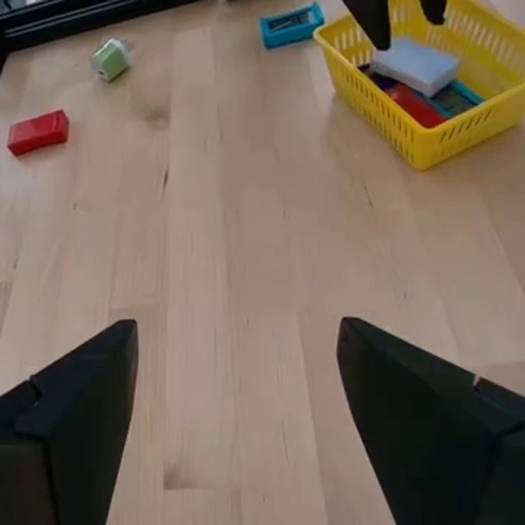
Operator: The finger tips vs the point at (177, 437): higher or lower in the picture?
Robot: higher
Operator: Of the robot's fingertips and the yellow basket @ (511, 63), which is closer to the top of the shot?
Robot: the yellow basket @ (511, 63)
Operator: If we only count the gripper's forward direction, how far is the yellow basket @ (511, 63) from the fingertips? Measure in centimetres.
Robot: about 28.9 centimetres
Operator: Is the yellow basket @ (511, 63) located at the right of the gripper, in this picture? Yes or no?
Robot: yes
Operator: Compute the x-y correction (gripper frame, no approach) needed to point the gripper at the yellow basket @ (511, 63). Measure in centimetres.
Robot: 22.4 centimetres right, 7.1 centimetres up
